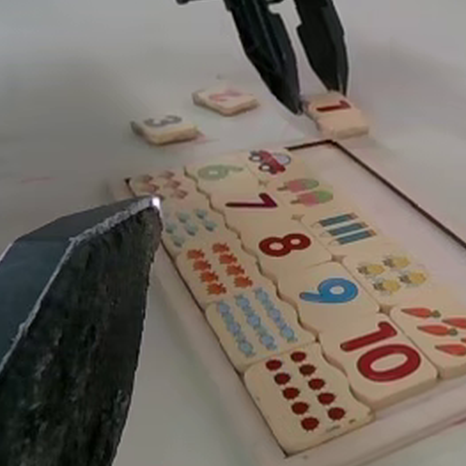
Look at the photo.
### Grasp planning: width of the tile at <300, 390>?
About 2.8 centimetres.

### Along the viewing direction, how far away is the tile at <300, 390>?
About 21.4 centimetres.

